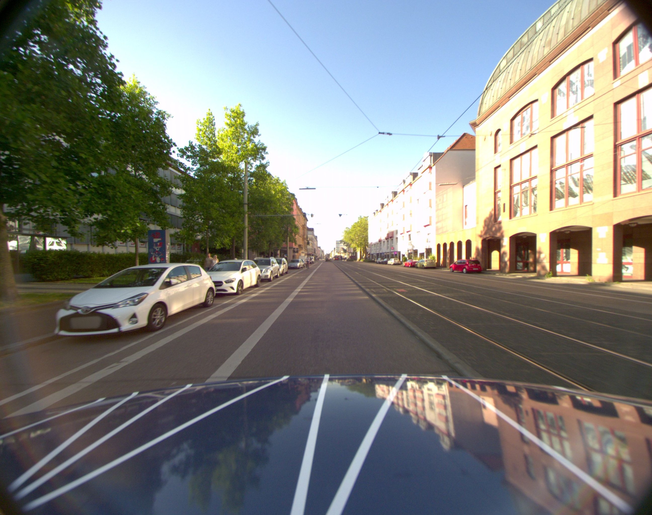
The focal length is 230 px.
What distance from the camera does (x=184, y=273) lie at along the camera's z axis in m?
6.67

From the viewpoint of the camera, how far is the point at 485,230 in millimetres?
23729

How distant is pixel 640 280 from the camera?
14.2 metres

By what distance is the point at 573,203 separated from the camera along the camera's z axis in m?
15.7

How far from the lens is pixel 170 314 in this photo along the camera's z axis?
224 inches

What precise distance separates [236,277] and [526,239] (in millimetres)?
22400

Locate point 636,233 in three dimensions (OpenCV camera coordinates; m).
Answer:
(19.38, -1.66, 14.37)

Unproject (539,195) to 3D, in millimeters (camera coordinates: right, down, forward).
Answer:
(16418, -4984, 17742)

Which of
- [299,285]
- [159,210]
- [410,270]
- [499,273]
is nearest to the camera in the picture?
[299,285]

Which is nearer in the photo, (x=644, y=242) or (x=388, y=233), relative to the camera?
(x=644, y=242)

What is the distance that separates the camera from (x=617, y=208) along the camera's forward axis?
42.4 feet

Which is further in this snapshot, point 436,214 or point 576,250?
point 436,214

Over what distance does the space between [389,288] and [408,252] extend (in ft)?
111

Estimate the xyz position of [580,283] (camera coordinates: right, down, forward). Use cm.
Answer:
(1937, 177, 1752)

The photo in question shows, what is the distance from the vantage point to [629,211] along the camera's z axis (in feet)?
40.8

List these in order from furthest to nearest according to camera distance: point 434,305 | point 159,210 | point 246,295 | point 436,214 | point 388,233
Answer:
point 388,233 > point 436,214 > point 159,210 > point 246,295 > point 434,305

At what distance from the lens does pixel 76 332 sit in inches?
167

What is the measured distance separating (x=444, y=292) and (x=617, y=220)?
33.9 ft

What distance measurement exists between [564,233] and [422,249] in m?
24.2

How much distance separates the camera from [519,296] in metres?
12.9

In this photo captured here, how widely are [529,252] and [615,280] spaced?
9.81 meters

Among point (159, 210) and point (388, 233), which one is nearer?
point (159, 210)

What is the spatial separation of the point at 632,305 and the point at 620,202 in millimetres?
6592
